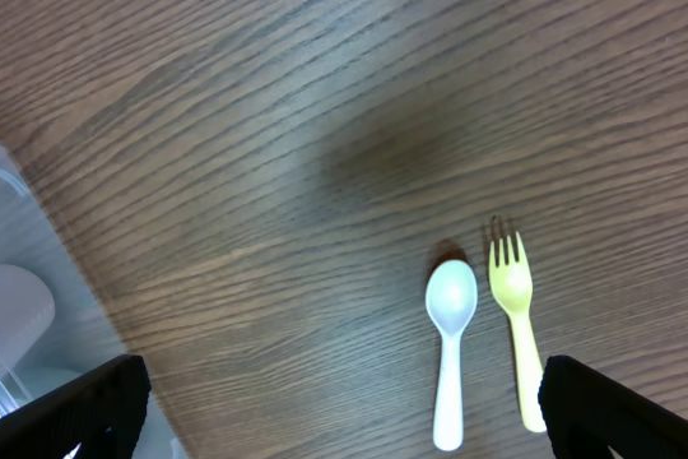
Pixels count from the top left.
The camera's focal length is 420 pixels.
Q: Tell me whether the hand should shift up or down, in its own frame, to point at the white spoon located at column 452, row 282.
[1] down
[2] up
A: [1] down
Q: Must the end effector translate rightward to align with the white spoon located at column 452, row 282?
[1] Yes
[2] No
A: [1] Yes
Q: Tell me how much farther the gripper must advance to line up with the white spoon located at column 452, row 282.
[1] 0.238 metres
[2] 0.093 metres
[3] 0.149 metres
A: [3] 0.149 metres
